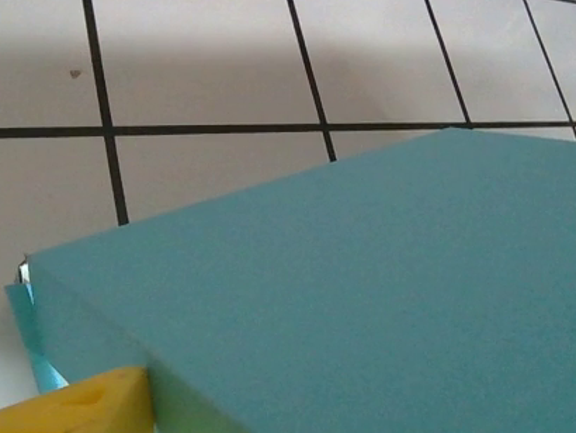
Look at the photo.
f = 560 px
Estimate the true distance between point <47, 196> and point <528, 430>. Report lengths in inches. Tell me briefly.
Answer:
Approximately 6 inches.
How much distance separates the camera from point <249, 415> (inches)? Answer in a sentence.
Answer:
The camera is 3 inches from point <249, 415>.
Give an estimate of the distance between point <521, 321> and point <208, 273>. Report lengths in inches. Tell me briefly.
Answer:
About 3 inches apart.
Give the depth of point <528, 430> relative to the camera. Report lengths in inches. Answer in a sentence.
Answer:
It's 3 inches away.
